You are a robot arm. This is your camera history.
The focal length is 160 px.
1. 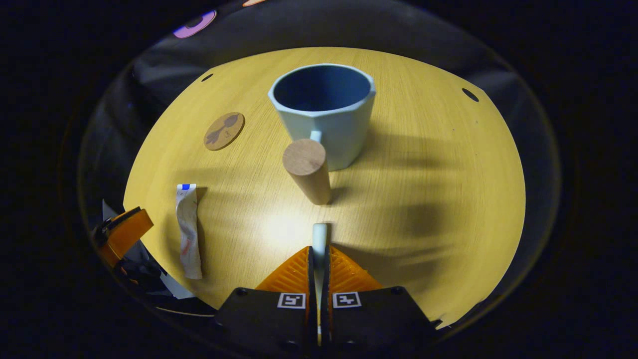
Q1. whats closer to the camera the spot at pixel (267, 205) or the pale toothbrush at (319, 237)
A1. Closer: the pale toothbrush at (319, 237)

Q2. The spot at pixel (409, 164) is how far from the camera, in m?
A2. It's about 0.164 m away.

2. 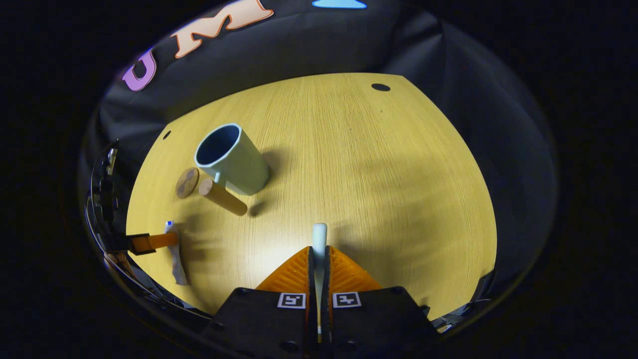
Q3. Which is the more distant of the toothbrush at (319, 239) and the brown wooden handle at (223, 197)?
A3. The brown wooden handle is the more distant one.

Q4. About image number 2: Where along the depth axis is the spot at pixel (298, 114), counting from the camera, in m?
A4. Somewhere near 0.321 m.

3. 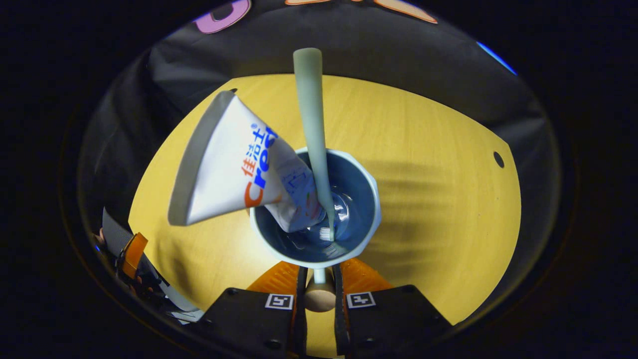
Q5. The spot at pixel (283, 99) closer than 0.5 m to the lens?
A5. Yes

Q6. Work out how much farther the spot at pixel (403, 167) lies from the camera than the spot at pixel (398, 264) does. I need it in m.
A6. I'd say 0.059 m.

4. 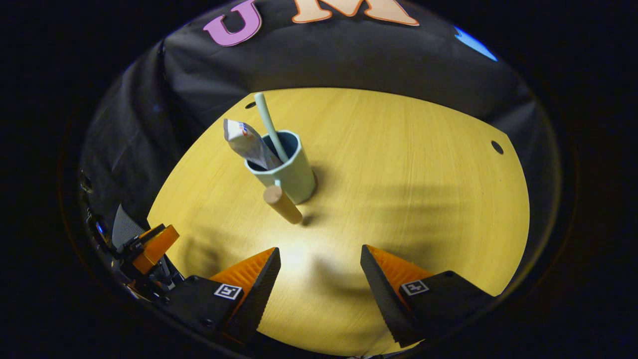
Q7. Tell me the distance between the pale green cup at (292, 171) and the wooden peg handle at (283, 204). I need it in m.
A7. That's roughly 0.047 m.

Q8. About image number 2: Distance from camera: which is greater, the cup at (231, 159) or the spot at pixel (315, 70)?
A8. The farther one is the spot at pixel (315, 70).

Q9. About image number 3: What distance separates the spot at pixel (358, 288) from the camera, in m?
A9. About 0.070 m.

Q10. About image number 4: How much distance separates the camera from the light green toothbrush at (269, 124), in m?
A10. It's roughly 0.157 m from the lens.

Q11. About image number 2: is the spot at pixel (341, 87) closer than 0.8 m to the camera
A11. Yes

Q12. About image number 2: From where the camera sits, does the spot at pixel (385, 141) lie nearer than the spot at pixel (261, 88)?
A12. Yes

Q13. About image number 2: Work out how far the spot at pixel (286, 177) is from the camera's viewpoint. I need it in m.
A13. Approximately 0.247 m.

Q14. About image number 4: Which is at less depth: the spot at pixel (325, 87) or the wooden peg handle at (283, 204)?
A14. The wooden peg handle at (283, 204) is closest.

